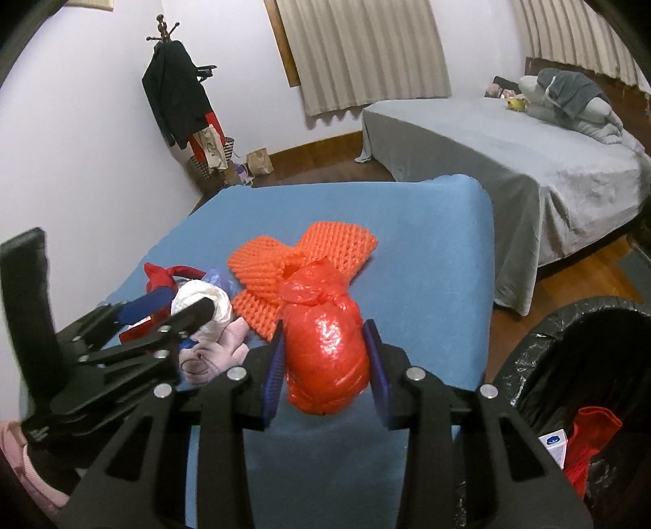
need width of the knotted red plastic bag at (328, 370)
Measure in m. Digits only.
0.034
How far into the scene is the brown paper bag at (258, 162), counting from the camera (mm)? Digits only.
2204
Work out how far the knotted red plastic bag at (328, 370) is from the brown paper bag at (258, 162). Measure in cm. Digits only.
244.8
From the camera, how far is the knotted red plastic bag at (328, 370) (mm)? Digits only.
91
